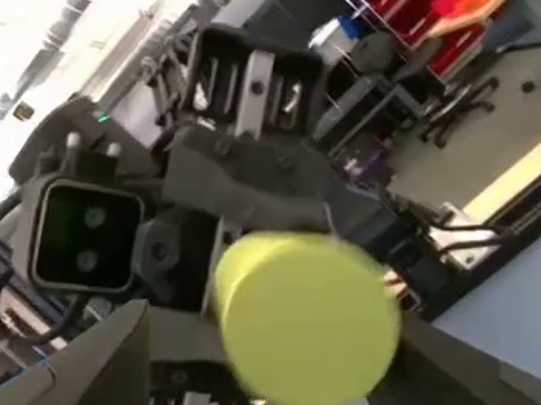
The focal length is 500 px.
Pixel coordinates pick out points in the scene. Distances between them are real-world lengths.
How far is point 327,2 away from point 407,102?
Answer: 1.1 m.
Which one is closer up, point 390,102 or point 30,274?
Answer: Point 30,274.
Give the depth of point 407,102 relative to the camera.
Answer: 4.0 m.
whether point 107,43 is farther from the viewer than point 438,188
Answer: Yes.
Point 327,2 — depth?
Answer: 4.2 m.
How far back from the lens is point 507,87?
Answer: 3.6 m.
